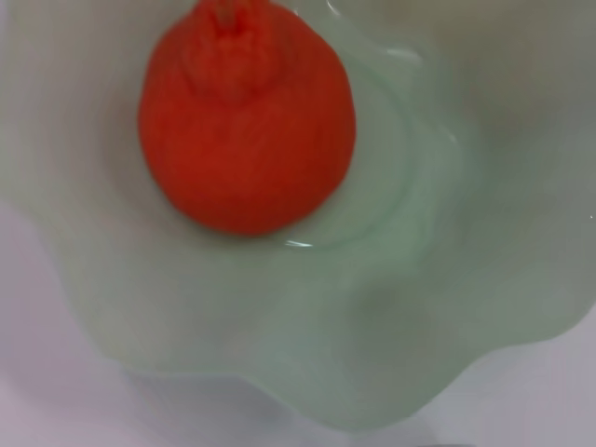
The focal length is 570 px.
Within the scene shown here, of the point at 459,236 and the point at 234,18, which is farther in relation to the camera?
the point at 459,236

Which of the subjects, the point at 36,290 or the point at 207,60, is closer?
the point at 207,60

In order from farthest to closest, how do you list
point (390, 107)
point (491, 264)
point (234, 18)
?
point (390, 107)
point (491, 264)
point (234, 18)

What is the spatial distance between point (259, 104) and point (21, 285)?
0.394ft

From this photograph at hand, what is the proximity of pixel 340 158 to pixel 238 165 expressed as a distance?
1.43 inches

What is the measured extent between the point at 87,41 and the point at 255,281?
109 millimetres

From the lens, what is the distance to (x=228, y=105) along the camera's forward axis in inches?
6.62

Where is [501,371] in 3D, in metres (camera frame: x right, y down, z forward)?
(0.078, 0.054, 0.213)

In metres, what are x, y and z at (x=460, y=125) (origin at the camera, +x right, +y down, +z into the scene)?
(0.068, -0.041, 0.231)

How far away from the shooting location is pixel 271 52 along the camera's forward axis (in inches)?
6.34

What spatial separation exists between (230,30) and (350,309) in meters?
0.104

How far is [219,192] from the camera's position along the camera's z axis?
183 mm

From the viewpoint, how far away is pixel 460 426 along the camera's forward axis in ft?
0.680

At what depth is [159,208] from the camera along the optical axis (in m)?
0.215

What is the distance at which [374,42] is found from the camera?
0.797 ft

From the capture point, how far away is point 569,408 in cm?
21.0

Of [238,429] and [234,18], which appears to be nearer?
[234,18]

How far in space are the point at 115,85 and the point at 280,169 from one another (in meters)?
0.080

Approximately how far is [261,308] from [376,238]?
0.178 feet

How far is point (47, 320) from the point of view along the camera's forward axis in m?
0.214

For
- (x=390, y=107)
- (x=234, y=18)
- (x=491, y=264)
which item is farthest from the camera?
(x=390, y=107)

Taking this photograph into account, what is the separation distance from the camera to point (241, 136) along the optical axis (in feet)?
0.567

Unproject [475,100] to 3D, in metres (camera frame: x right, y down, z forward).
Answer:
(0.073, -0.050, 0.227)
